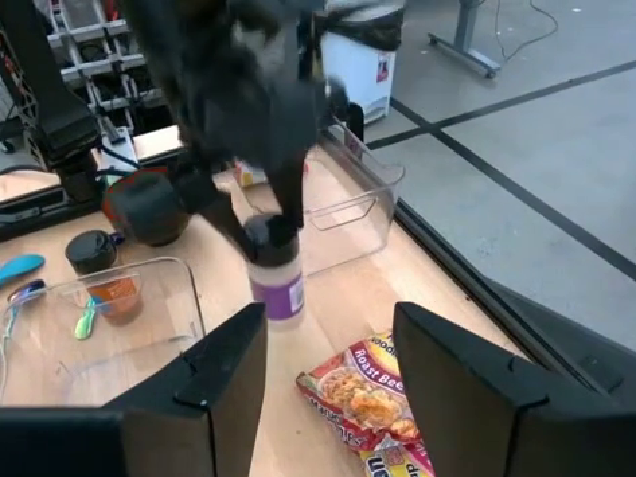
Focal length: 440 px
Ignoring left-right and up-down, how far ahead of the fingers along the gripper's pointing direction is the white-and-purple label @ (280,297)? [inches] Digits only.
8.8
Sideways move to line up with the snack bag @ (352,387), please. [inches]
1.7 to the right
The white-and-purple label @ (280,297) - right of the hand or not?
nope
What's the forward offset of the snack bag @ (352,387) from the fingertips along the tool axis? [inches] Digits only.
7.6
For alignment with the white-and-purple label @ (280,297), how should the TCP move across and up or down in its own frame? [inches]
0.7 to the left / 4.4 down
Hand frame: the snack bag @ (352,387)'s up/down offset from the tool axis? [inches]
6.9 down
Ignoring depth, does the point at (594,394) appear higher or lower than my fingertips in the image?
lower
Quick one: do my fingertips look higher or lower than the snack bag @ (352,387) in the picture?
higher
